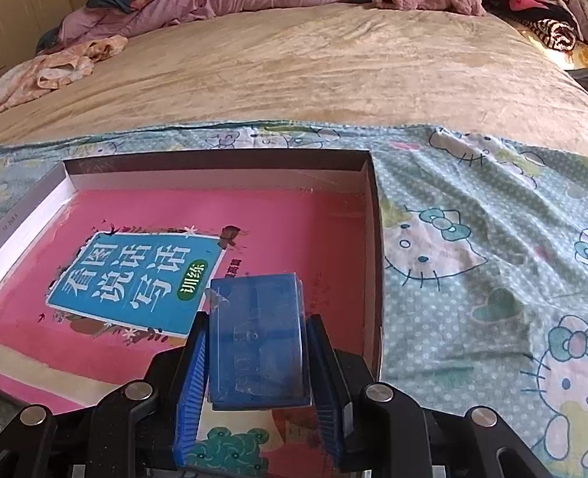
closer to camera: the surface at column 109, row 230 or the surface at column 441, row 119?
The surface at column 109, row 230

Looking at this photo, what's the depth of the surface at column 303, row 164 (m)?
0.275 m

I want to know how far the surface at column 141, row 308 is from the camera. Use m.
0.205 m

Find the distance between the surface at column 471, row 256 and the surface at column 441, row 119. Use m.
0.231 m

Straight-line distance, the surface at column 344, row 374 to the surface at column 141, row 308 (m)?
0.165 m

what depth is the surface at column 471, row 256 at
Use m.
0.219 m

